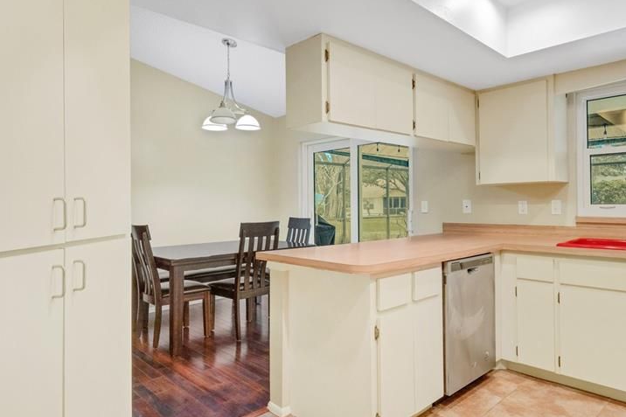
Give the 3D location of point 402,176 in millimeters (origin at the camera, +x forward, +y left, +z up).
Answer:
(4074, -907, 328)

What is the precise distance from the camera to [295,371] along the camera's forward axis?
7.34 ft

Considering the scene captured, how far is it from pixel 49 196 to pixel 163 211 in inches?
146

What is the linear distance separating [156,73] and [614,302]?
470cm

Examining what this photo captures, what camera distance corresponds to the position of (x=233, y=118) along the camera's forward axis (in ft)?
12.6

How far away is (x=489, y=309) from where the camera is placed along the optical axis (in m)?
2.61

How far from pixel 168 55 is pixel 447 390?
4.03m

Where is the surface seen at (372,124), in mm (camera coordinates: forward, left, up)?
(2410, -355, 499)

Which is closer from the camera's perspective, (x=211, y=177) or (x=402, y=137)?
(x=402, y=137)

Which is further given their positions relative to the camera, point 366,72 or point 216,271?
point 216,271

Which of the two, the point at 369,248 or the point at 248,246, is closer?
the point at 369,248

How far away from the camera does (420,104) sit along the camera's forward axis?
9.04ft

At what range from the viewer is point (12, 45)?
3.56 feet

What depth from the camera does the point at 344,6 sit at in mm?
1869

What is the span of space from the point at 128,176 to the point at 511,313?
244 centimetres

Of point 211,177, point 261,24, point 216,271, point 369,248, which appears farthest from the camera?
point 211,177

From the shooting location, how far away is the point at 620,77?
2.56 m

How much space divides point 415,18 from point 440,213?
2.02 m

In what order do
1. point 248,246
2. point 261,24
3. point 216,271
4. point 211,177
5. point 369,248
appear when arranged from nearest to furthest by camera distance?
point 261,24 → point 369,248 → point 248,246 → point 216,271 → point 211,177

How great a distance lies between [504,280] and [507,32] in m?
1.59

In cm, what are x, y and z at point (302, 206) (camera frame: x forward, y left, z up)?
(543, 12, 3)

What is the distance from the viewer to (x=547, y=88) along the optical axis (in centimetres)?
283

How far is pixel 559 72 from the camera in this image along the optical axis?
2.76 m
